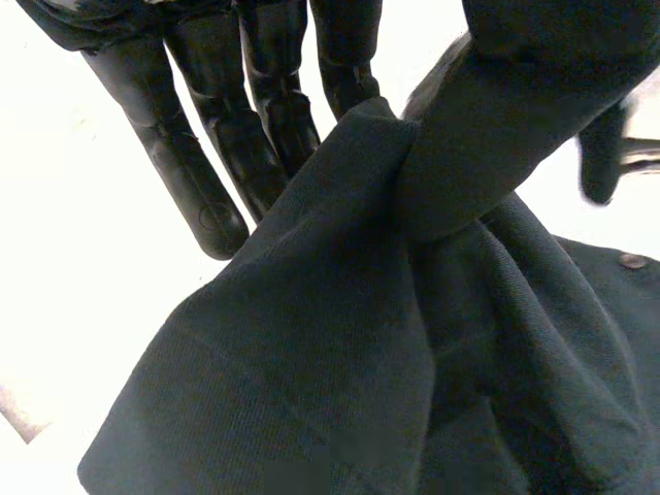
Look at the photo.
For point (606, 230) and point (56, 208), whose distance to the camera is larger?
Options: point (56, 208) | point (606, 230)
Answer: point (56, 208)
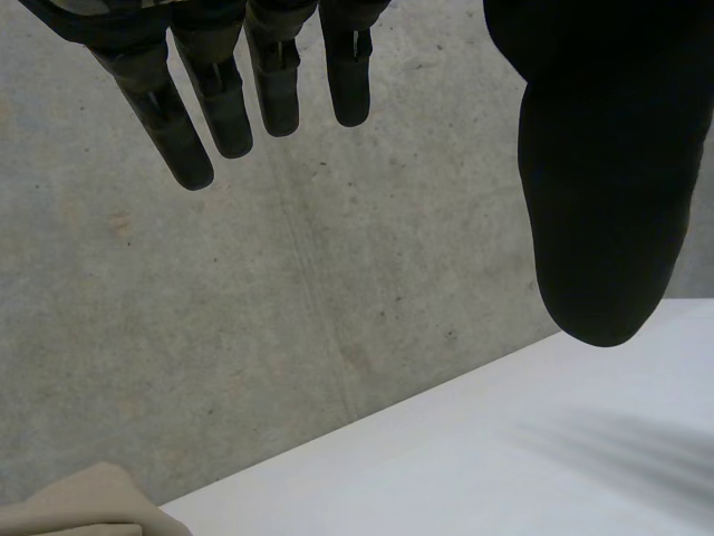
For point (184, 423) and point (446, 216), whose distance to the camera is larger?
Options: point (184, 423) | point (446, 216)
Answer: point (446, 216)
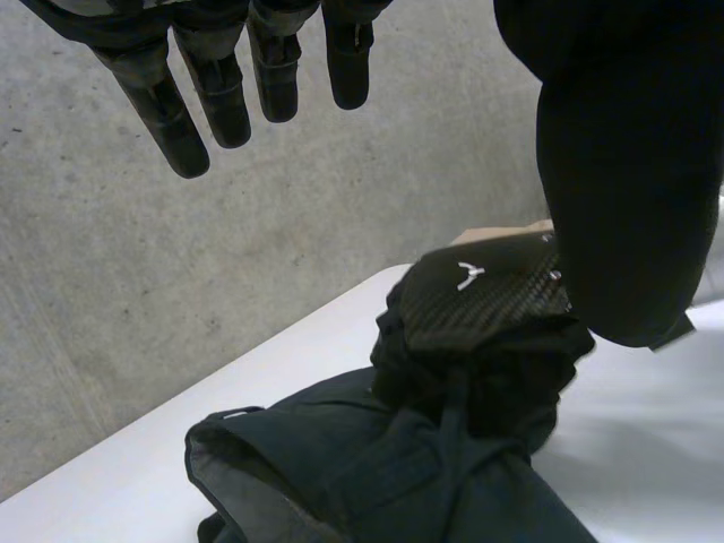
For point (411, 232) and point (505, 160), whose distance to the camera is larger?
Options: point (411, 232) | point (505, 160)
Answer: point (505, 160)
